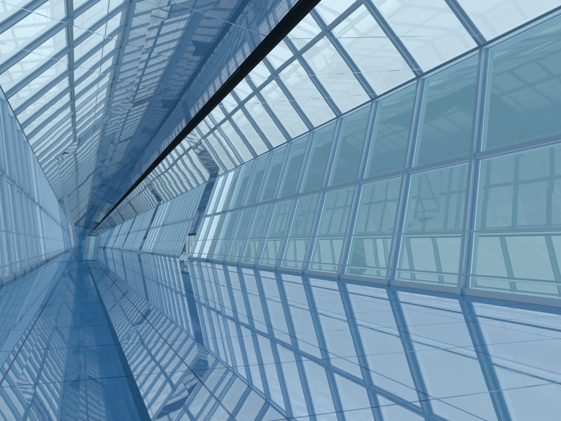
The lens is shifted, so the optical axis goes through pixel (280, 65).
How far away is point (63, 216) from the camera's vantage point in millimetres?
19989

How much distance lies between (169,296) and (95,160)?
14124mm

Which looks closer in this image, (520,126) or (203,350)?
(203,350)

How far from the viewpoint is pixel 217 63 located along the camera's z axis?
26.3ft

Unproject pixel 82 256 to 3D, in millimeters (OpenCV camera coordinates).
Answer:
(-11621, 11229, 27294)

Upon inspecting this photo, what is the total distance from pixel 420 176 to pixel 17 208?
37.6 metres

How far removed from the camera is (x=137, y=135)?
45.6ft

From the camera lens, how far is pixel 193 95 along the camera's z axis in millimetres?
9771

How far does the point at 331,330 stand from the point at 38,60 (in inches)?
321

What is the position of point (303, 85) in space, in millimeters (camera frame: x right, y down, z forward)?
(494, 411, 9838)

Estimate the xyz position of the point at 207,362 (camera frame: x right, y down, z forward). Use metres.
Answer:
(-0.46, 1.89, 2.95)

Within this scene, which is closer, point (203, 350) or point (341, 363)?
point (341, 363)

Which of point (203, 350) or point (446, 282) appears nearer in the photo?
point (203, 350)

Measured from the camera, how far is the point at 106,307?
5463 mm

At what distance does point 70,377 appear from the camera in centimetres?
260

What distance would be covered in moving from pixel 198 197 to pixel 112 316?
46.6 meters

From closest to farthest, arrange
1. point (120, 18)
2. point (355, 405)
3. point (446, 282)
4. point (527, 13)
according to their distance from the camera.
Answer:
point (355, 405)
point (120, 18)
point (527, 13)
point (446, 282)

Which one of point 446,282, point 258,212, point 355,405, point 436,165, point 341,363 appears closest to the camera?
point 355,405

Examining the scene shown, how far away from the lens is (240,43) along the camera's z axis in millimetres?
7172

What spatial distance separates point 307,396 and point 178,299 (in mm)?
4583

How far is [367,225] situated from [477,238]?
542 inches

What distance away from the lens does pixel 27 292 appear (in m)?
7.11

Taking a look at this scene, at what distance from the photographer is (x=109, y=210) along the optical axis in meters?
42.0
